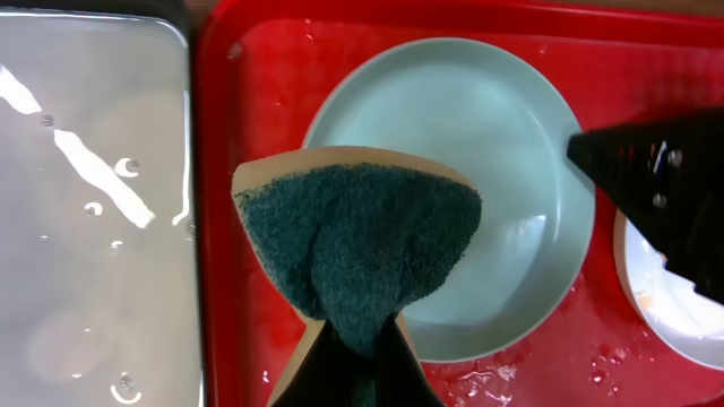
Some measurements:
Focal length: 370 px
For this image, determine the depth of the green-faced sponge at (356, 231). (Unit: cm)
7.7 cm
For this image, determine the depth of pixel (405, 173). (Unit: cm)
7.7 cm
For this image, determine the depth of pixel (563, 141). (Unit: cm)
23.0 cm
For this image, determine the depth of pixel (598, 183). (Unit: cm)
20.1 cm
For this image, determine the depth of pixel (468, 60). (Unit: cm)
21.6 cm
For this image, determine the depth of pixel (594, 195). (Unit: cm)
23.2 cm
